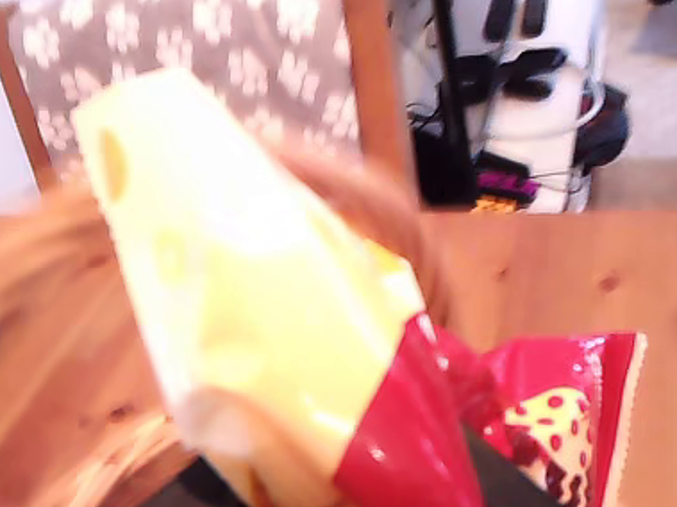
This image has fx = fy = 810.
Query: Distance of the spot at pixel (459,270) from the lens?
A. 25.1 cm
B. 50.9 cm
Result: B
Query: Distance of the spot at pixel (322,272) from the lens?
A. 9.1 cm
B. 2.8 cm
C. 5.0 cm
Result: A
Query: Distance of the spot at pixel (484,450) from the lens?
A. 16.3 cm
B. 7.2 cm
C. 10.8 cm
D. 24.4 cm
Result: C
